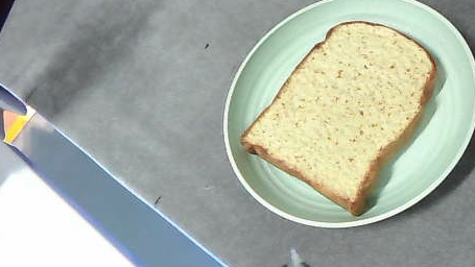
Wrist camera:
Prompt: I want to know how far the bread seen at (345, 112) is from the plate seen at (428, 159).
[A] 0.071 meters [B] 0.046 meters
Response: A

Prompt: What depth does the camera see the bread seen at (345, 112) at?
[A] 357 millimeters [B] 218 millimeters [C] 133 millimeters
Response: A

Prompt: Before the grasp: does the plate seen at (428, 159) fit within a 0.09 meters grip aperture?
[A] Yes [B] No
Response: B

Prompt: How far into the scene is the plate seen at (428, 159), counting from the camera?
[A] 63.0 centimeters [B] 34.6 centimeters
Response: B

